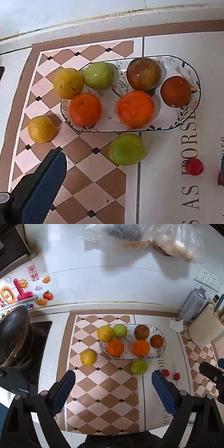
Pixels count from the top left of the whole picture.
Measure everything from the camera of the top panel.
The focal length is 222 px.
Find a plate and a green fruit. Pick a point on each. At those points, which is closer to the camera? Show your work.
Plate: pixel (191, 78), depth: about 41.4 cm
Green fruit: pixel (127, 149), depth: about 34.3 cm
Compare the depths: 34.3 < 41.4
Answer: green fruit
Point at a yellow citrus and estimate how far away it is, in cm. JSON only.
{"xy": [41, 129], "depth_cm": 39.5}
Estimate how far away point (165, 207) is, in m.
0.330
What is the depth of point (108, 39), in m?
0.535
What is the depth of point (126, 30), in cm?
53.7
